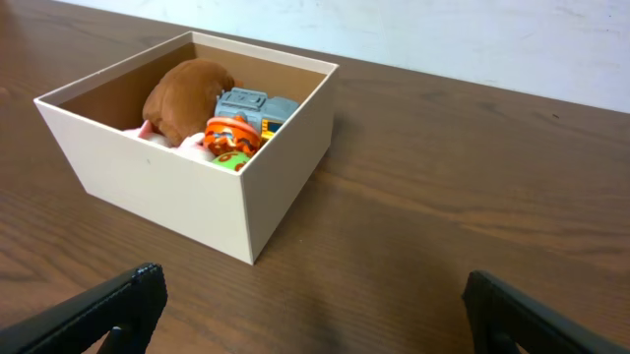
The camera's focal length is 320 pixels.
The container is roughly 21.9cm across.
